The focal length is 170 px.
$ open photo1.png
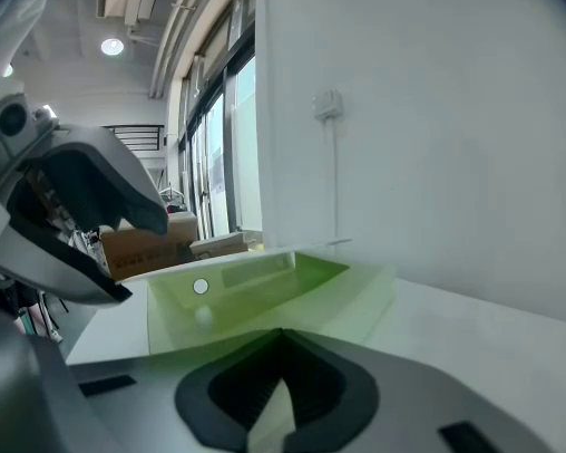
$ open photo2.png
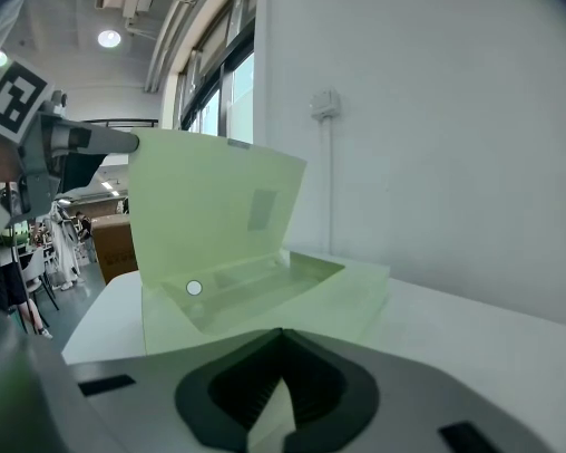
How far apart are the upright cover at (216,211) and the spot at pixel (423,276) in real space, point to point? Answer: 485 mm
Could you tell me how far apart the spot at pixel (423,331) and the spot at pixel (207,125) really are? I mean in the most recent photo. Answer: 2573 mm
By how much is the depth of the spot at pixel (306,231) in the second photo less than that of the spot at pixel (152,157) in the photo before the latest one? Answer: 2990 mm
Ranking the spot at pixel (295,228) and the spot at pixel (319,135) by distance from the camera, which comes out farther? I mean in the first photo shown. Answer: The spot at pixel (295,228)
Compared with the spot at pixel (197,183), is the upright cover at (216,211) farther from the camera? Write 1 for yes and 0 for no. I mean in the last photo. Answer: 1
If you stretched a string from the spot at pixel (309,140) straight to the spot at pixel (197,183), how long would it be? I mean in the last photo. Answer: 446 mm
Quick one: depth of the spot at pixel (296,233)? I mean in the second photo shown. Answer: 626 mm
